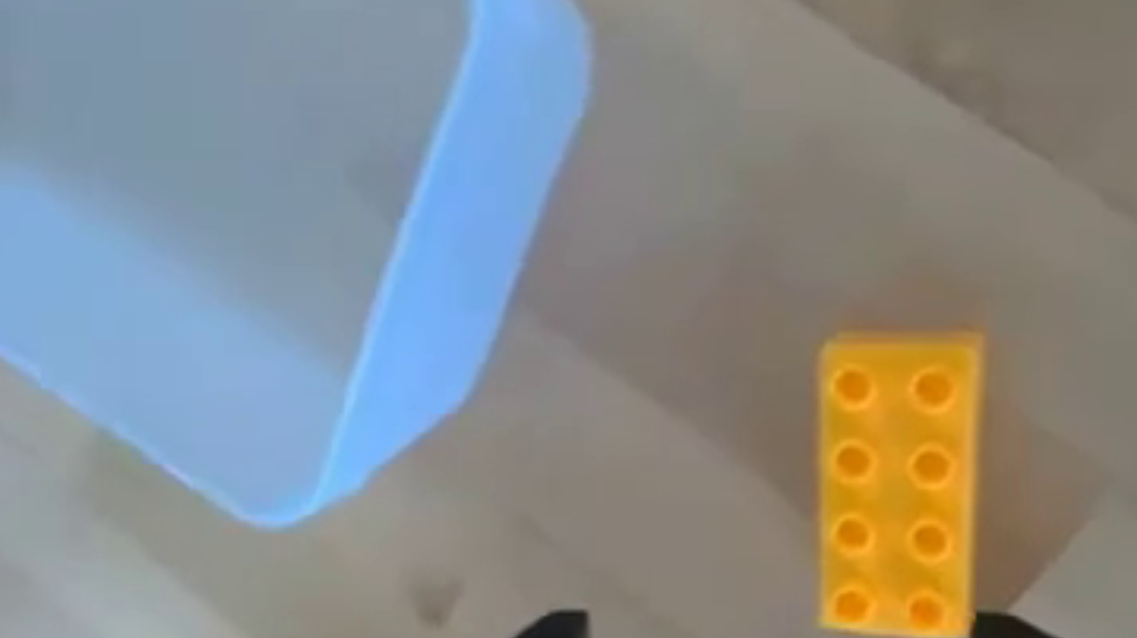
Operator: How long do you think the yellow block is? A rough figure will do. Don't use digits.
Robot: seven centimetres
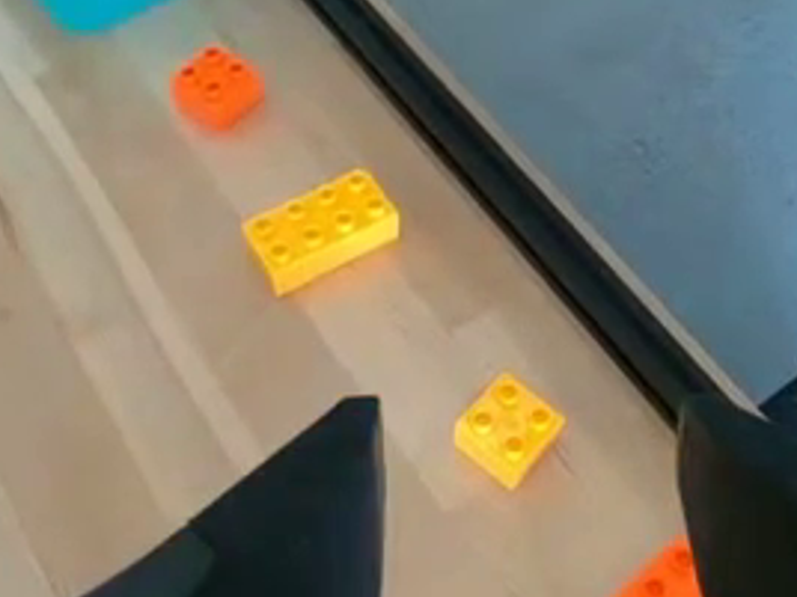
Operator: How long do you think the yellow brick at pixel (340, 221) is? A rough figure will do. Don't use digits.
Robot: six centimetres
